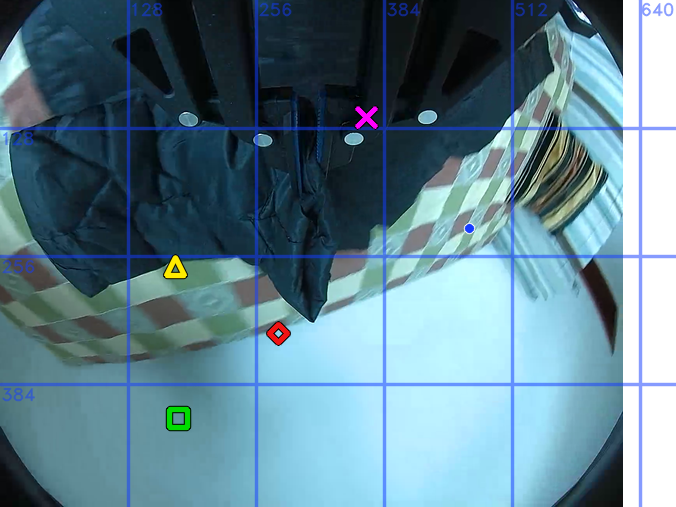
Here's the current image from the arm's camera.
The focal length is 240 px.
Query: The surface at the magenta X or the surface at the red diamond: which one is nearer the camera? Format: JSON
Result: {"estimate": "surface at the magenta X"}
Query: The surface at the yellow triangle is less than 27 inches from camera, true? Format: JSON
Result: {"estimate": true}
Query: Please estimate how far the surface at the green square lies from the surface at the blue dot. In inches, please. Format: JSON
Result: {"estimate_in": 42.4}
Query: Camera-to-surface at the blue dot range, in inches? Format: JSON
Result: {"estimate_in": 26.3}
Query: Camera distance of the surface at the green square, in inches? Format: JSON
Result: {"estimate_in": 18.3}
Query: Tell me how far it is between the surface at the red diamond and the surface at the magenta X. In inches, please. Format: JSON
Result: {"estimate_in": 26.4}
